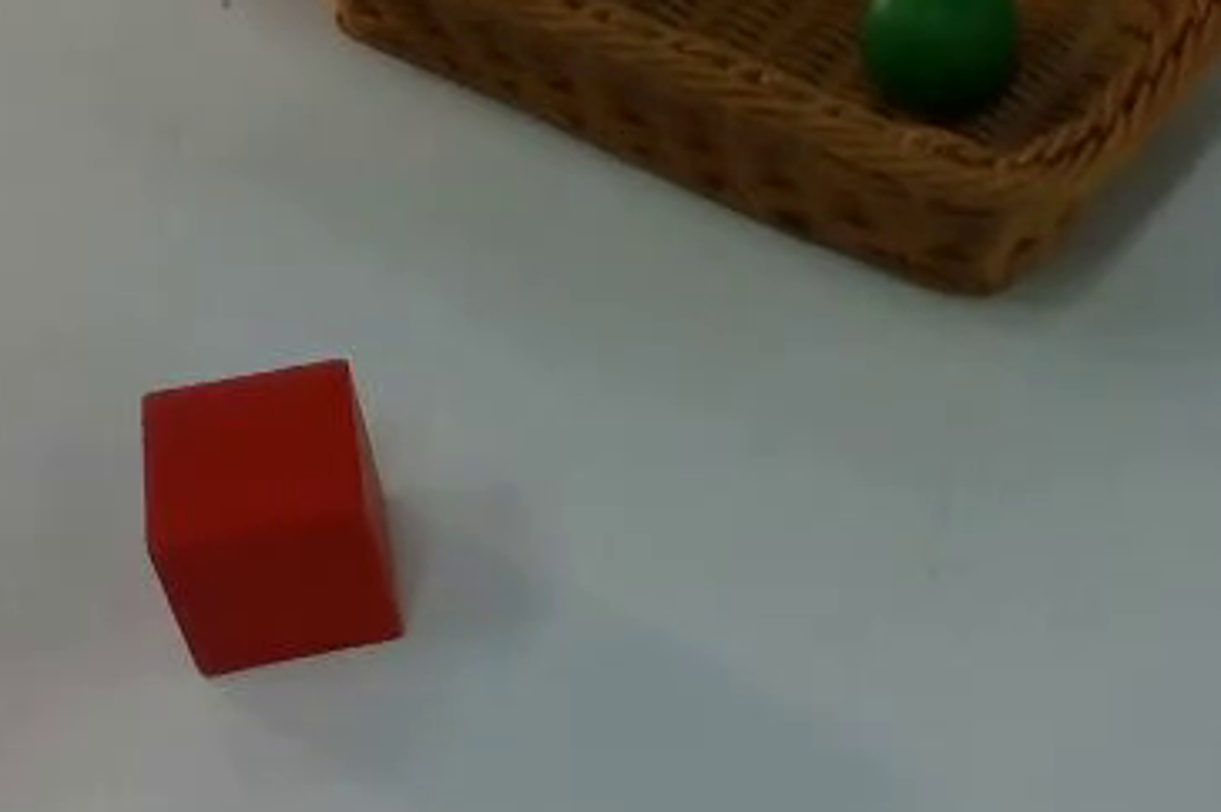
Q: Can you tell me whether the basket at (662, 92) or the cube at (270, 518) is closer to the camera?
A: The cube is nearer the lens.
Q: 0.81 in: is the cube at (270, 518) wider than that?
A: Yes
